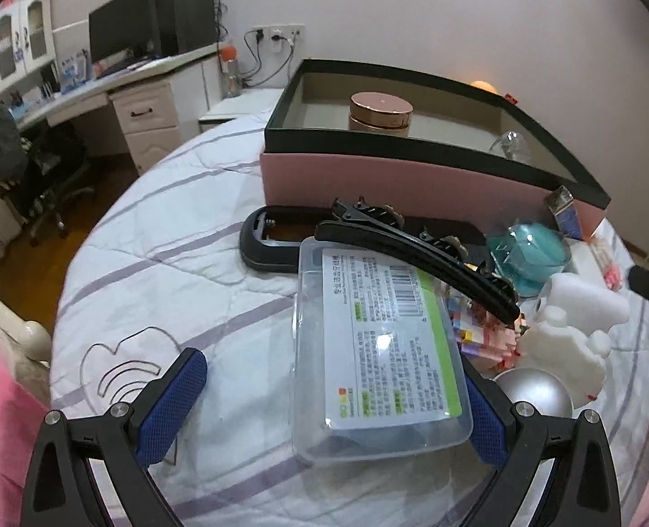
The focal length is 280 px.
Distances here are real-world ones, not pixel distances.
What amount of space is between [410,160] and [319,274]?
3.35 inches

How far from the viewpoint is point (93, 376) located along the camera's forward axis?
94mm

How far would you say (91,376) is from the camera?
0.094 m

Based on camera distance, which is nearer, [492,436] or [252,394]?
[492,436]

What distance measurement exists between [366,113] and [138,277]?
6.92 inches

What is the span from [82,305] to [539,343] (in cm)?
23.8

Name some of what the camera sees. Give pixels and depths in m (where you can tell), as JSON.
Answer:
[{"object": "striped white quilt", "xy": [168, 262], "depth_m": 0.142}, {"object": "clear plastic case", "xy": [373, 354]}, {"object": "pink storage box", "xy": [394, 185], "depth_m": 0.151}, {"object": "rose-gold lidded jar", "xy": [380, 113], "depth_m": 0.163}, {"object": "silver ball", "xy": [536, 393], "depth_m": 0.073}, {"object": "long black hair clip", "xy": [416, 255], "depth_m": 0.105}]

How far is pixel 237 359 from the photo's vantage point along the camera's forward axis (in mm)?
112

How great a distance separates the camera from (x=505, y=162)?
0.135m

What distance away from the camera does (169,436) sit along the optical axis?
6.8 centimetres

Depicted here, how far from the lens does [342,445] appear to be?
67 mm

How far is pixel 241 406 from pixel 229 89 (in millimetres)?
1391

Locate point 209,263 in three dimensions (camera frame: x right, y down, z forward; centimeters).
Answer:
(-6.2, 0.0, 14.3)

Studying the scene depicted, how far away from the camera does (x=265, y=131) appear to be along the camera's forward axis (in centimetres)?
13.1

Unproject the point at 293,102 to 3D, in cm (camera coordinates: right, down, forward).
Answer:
(-2.8, -14.6, 22.2)

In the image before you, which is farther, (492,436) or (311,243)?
(311,243)

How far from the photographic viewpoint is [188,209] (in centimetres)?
17.0
